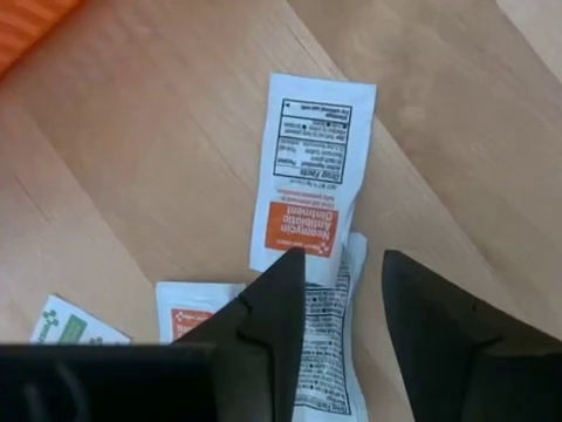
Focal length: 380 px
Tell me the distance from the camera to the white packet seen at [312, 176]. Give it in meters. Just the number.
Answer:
0.118
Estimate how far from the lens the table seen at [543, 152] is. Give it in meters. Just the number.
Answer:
0.104
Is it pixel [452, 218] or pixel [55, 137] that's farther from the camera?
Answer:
pixel [55, 137]
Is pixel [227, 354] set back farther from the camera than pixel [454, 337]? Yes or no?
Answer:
no
